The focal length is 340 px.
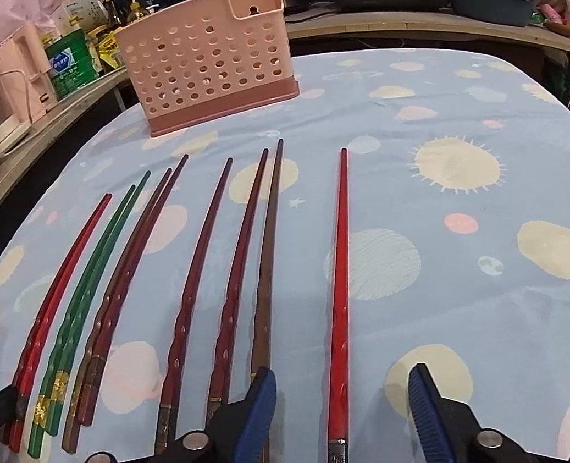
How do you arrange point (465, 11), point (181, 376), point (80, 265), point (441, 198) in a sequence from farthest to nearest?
point (465, 11) > point (80, 265) > point (441, 198) > point (181, 376)

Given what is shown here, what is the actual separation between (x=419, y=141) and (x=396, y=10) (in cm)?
68.5

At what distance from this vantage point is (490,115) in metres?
0.26

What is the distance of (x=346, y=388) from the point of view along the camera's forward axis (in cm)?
12.1

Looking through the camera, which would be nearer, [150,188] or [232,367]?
[232,367]

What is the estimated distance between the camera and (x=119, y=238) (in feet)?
0.81

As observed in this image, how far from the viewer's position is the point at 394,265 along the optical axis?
0.16m

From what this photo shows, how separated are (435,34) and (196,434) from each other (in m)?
0.74

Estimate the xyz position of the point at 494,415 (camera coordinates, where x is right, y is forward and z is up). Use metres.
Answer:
(0.078, 0.097, -0.068)

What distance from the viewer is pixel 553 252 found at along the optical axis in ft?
0.47

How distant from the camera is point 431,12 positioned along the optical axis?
26.22 inches

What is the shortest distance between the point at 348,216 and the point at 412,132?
4.35 inches

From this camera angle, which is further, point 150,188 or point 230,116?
point 230,116

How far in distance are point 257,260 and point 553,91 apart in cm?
91.7

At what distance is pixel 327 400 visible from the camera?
0.12 metres

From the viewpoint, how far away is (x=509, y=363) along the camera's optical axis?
110 millimetres

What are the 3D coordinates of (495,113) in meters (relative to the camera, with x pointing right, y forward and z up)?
(0.188, 0.262, 0.120)

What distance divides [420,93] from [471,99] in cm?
5.3

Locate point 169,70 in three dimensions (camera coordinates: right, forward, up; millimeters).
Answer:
(-135, 338, 184)

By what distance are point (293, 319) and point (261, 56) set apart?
29.5cm

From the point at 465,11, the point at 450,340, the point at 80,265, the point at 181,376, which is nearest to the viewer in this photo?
the point at 450,340

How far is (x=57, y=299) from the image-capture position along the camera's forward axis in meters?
0.22

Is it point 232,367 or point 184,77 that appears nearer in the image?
point 232,367
